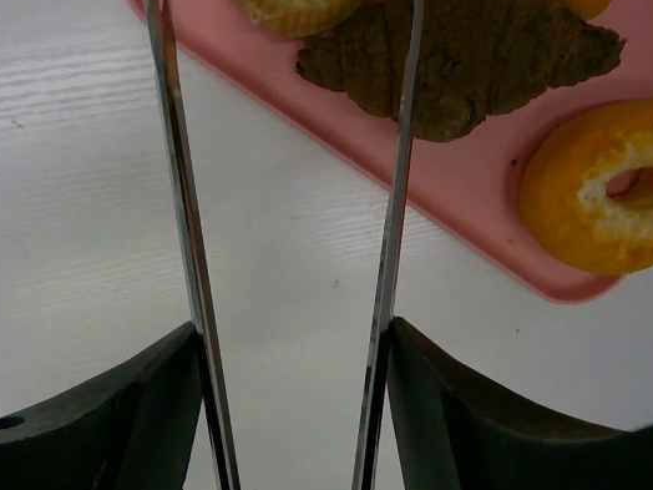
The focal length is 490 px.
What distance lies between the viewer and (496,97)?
0.194 m

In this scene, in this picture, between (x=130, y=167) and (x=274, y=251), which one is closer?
(x=130, y=167)

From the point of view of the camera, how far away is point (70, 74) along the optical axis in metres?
0.224

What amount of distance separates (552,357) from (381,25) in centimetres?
22.5

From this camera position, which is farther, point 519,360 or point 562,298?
point 519,360

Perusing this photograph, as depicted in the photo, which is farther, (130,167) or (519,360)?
(519,360)

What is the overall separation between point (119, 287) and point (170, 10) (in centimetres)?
14.1

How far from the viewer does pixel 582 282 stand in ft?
0.939

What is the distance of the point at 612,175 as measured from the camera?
0.227m

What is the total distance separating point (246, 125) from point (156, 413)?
0.170 meters

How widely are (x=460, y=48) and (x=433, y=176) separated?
0.077 metres

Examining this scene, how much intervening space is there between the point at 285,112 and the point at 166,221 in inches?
3.25

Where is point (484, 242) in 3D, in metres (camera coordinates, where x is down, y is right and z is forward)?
(-0.001, 0.086, 0.272)

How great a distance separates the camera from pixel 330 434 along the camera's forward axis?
1.023 ft

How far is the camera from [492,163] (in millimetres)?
254

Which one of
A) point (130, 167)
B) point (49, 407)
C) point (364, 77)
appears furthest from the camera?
point (130, 167)

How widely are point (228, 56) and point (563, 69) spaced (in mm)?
141

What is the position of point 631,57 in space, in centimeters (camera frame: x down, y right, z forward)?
(-8.9, 14.5, 24.0)

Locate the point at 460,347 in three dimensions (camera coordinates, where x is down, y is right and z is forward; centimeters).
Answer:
(6.2, 8.1, 29.8)

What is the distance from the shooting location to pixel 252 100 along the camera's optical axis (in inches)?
9.33

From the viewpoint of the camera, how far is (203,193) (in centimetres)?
25.0

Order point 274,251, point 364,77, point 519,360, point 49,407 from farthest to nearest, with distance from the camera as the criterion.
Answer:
point 519,360 → point 274,251 → point 364,77 → point 49,407

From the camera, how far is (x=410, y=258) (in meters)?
0.274
